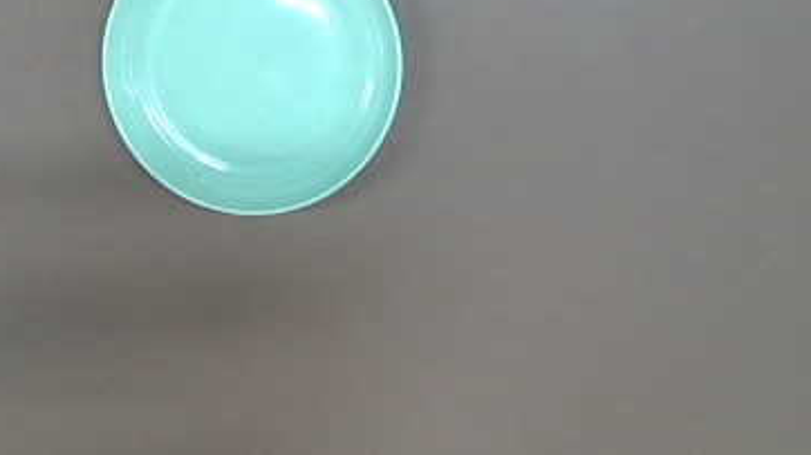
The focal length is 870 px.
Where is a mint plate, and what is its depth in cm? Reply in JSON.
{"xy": [252, 63], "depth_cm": 59.2}
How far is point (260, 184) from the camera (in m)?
0.599
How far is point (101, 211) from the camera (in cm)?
61.9
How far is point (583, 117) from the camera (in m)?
0.591
